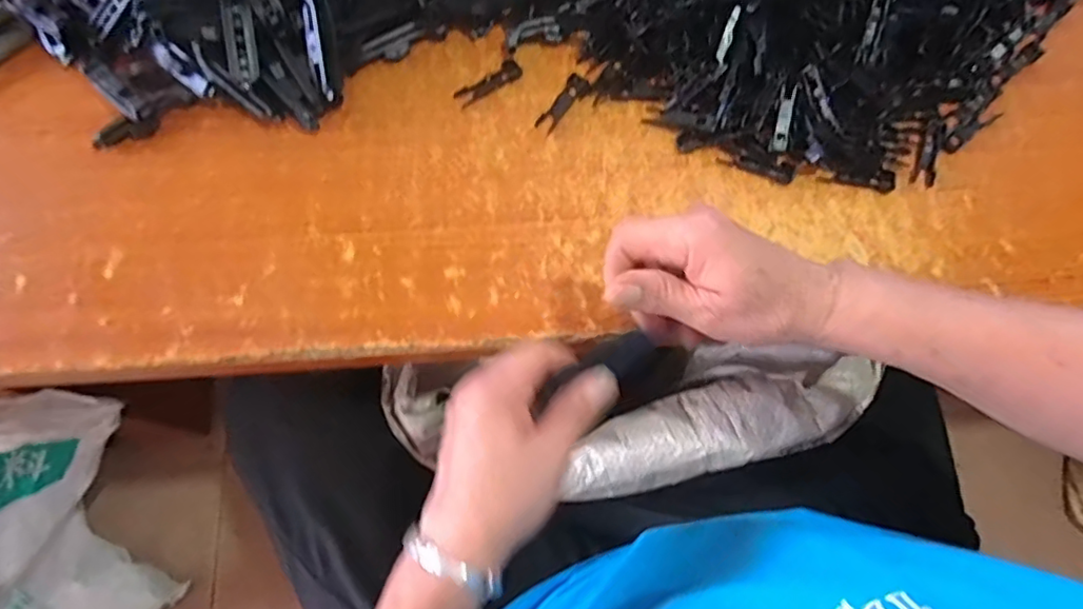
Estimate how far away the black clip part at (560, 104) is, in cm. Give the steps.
Endpoints: (587, 80), (547, 134)
Actual span ≈ 5.1 cm
Apparent span = √((587 - 547)² + (134 - 80)²) = 67 px
Focal length ≈ 610 px
Depth = focal length × actual span / apparent span = 610 × 5.1 / 67 = 46.4 cm
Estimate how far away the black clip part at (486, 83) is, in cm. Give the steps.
Endpoints: (462, 106), (522, 67)
Actual span ≈ 5.4 cm
Apparent span = √((522 - 462)² + (106 - 67)²) = 72 px
Depth = focal length × actual span / apparent span = 610 × 5.4 / 72 = 45.8 cm
